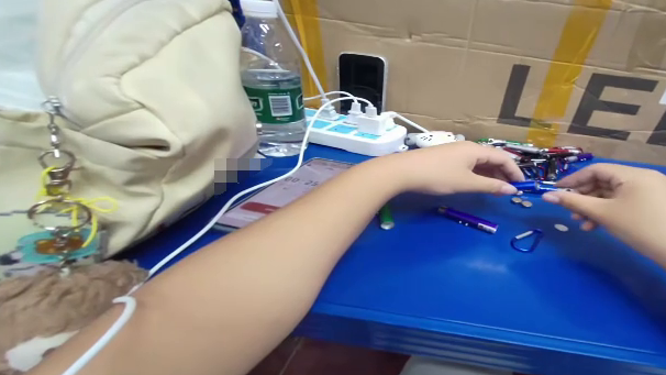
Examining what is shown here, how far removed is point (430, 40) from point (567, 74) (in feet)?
0.662

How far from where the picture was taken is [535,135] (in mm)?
471

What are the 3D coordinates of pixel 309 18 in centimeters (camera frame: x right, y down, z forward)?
(-3.0, -30.9, 48.9)

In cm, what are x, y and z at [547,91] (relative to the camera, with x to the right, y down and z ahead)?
(29.9, -18.0, 41.9)

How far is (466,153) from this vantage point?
28.6 centimetres

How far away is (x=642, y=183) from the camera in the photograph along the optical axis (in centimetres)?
20.2

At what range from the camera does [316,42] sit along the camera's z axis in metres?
0.509

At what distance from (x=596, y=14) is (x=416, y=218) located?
1.296 ft

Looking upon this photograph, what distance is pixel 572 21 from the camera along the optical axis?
1.128 feet

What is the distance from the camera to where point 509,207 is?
341 millimetres

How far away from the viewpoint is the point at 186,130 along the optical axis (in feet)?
0.743

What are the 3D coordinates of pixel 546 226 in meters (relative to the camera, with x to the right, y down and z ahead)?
(0.210, 0.055, 0.308)

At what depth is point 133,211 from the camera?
0.901 feet

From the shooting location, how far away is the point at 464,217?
32.6 cm
